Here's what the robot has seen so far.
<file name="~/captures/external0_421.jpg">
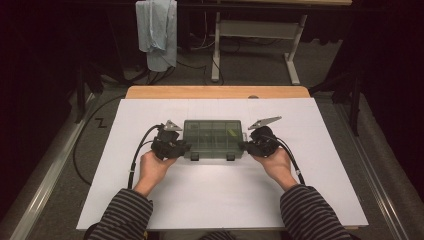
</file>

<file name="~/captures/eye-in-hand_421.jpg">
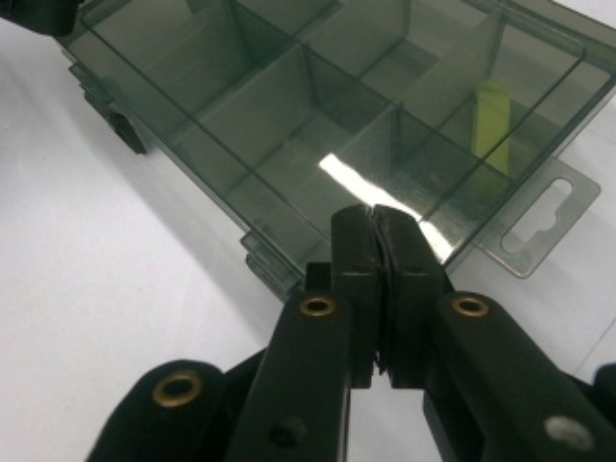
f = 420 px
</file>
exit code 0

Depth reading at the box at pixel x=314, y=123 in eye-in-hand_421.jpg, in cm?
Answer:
19.4
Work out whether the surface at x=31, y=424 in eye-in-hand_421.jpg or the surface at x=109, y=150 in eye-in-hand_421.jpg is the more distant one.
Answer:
surface at x=109, y=150 in eye-in-hand_421.jpg
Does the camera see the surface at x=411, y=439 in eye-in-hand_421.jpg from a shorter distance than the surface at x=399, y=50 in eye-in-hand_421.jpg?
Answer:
Yes.
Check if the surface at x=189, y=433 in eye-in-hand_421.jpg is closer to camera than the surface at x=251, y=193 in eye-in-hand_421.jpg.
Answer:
Yes.
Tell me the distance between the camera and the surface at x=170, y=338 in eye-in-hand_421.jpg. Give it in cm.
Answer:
16.6
